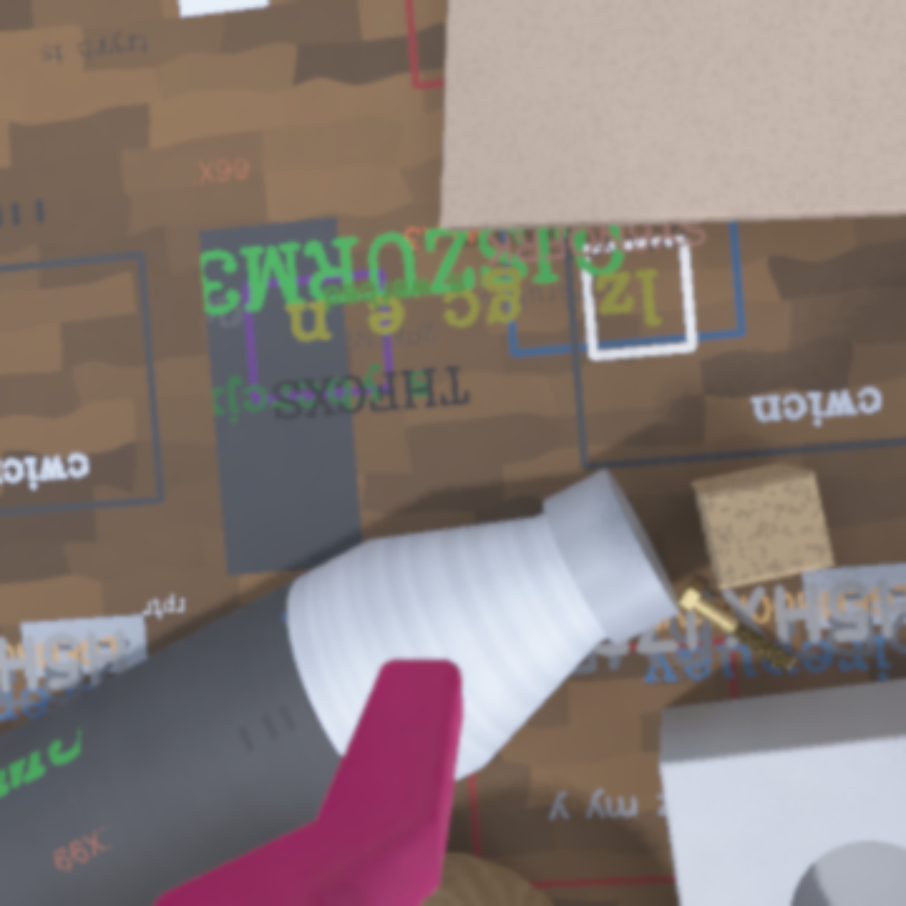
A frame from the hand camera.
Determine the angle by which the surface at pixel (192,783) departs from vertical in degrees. 90
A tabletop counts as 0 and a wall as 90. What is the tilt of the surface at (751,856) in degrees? 0
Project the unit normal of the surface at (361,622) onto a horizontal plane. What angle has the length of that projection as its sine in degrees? 28
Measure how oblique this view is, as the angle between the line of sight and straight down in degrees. 11
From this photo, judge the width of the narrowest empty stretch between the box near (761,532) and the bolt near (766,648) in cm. 0.6
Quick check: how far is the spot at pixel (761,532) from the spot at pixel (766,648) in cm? 6.0
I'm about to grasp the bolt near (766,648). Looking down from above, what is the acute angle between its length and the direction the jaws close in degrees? 34
